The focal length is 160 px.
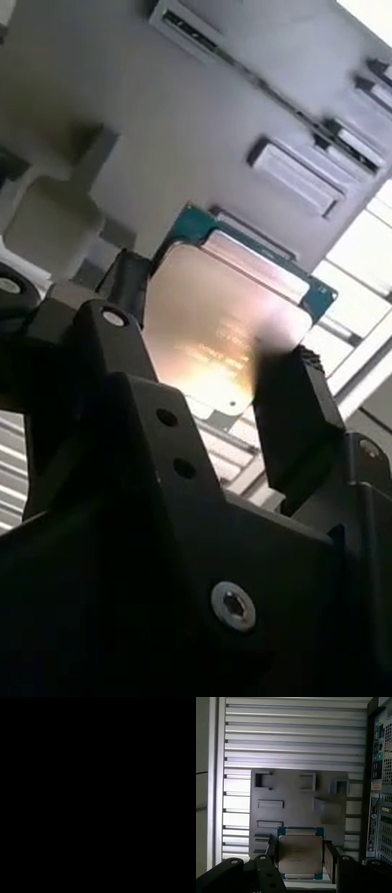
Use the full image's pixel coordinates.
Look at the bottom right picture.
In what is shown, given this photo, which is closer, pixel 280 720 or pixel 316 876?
pixel 316 876

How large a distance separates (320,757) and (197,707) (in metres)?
1.266

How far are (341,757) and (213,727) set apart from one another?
0.297 metres

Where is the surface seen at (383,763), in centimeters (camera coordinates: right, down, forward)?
(17.0, -5.9, 30.9)

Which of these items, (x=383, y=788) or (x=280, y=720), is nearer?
(x=383, y=788)

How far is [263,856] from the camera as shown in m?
0.120

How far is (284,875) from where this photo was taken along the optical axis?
6.21 inches

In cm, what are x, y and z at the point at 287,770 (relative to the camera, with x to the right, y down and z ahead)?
(-1.5, -5.5, 36.3)

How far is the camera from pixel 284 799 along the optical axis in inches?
14.31

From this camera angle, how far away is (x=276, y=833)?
365 mm

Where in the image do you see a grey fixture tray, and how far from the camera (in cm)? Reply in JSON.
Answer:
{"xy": [291, 803], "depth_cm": 36.4}

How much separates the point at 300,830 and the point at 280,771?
0.224 m

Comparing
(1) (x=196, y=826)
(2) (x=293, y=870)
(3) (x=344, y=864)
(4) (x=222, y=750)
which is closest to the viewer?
(3) (x=344, y=864)

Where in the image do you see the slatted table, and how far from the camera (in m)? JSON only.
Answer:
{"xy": [291, 733], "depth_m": 0.364}

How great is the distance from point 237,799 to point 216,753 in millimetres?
119

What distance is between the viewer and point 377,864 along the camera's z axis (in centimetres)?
10.9

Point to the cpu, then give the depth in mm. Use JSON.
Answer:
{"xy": [301, 854], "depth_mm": 156}

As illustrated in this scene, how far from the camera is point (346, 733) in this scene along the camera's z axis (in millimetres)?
365

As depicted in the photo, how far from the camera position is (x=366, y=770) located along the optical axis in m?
0.353

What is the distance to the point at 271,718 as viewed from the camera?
36.2 centimetres
